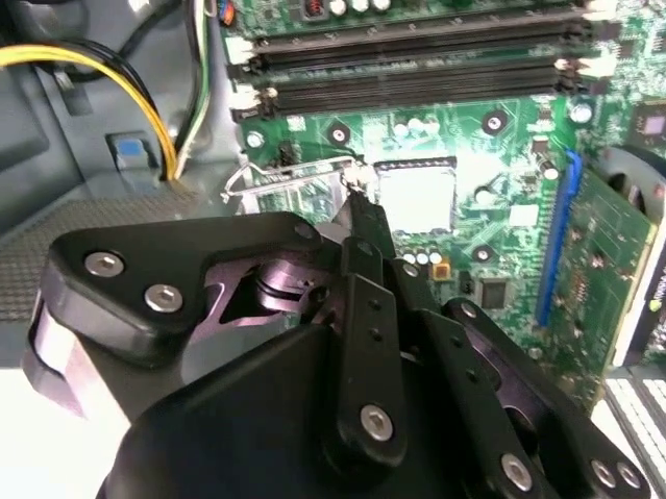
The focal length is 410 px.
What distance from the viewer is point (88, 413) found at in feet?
0.23

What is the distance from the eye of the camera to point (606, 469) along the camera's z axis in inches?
3.18

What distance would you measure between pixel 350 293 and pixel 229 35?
0.15 m

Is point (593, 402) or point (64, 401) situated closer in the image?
point (64, 401)

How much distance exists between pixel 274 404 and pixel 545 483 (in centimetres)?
4.7

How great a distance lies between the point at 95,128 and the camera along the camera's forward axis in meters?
0.23

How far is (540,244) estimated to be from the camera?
23.0 centimetres

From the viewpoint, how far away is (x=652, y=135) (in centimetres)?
19.2

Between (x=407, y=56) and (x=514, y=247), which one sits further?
(x=514, y=247)

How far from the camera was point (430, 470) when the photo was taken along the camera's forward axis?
68 mm

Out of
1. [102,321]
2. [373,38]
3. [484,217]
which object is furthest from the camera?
[484,217]

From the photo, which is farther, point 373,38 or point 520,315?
point 520,315

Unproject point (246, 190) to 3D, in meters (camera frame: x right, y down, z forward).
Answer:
(-0.047, -0.032, 0.222)

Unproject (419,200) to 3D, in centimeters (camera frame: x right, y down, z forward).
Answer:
(4.6, -2.6, 21.8)

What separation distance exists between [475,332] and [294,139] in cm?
14.1

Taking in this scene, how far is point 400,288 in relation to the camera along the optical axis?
0.384 ft

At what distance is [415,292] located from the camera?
4.66 inches

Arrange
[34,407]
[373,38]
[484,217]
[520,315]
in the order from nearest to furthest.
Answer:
1. [34,407]
2. [373,38]
3. [484,217]
4. [520,315]

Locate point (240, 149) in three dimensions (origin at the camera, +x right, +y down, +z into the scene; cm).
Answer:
(-5.1, -5.5, 22.8)

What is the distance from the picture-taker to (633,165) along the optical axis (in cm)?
15.8

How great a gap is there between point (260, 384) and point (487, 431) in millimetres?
40

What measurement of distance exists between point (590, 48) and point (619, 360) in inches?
5.30

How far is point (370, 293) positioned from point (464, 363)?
0.03m
